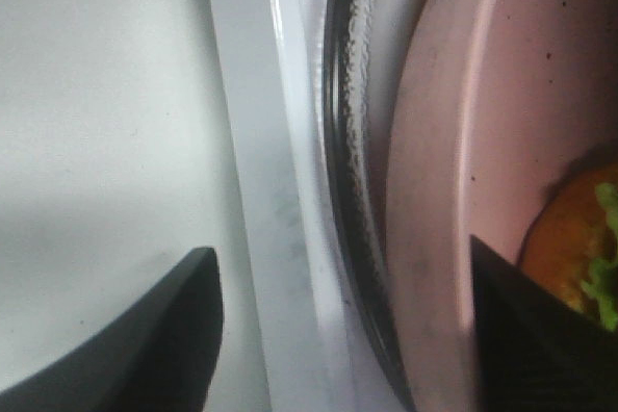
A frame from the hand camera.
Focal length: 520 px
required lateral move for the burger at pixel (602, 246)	Right.
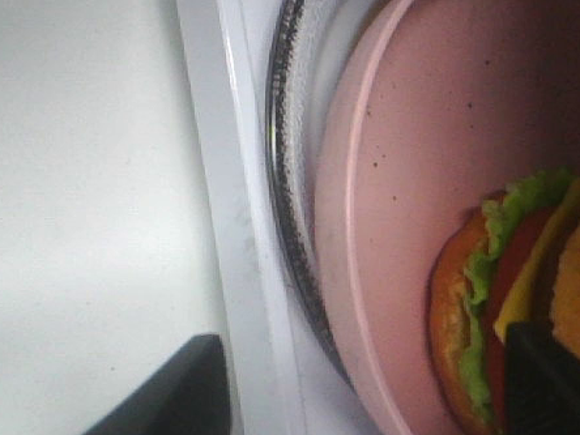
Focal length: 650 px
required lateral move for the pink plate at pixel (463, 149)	Right.
